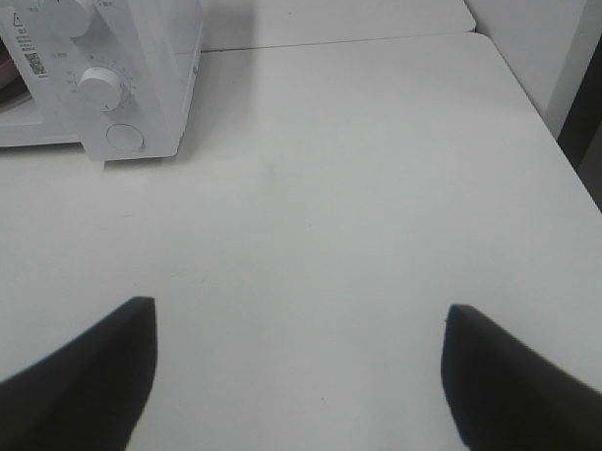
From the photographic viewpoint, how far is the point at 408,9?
29.32 inches

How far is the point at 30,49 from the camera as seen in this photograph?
42.8 centimetres

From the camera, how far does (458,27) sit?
2.294 feet

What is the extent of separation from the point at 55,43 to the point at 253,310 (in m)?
0.28

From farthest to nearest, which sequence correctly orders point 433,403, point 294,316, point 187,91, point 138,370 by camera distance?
point 187,91, point 294,316, point 433,403, point 138,370

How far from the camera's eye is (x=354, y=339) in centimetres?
38.4

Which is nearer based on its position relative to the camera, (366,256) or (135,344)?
(135,344)

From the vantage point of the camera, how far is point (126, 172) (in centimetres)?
53.3

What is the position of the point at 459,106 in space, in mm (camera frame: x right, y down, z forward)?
(187, -140, 575)

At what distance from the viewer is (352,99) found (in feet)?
1.96

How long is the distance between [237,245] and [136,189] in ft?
0.46

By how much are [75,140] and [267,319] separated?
28.5 cm

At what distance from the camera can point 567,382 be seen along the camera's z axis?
8.0cm

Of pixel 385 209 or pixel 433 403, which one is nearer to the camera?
pixel 433 403

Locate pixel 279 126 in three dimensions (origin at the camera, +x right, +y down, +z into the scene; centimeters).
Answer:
(-2.5, -11.6, 57.1)

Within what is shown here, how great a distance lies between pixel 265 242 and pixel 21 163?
0.30m

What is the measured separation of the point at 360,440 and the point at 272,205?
232mm

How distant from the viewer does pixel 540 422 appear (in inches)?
3.43

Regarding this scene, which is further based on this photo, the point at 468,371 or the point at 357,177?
the point at 357,177

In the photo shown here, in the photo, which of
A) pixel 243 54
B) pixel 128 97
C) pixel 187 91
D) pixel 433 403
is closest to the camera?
pixel 433 403

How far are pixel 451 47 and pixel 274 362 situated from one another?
50.2 cm

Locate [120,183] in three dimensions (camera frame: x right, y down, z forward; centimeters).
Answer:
(-19.1, -4.5, 52.2)

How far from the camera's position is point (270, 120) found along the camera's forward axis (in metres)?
0.58
